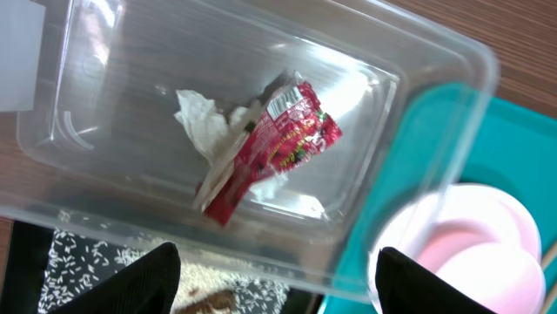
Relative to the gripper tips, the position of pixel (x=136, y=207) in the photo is higher.
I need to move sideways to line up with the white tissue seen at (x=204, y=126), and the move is 66 millimeters to the left.
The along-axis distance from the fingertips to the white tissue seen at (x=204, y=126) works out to 168 millimeters.
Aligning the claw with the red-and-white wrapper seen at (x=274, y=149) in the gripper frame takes 4 millimeters to the left and 21 millimeters down.
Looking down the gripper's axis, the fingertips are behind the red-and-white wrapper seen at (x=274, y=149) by 133 millimeters.
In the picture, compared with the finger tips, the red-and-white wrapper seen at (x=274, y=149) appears higher.
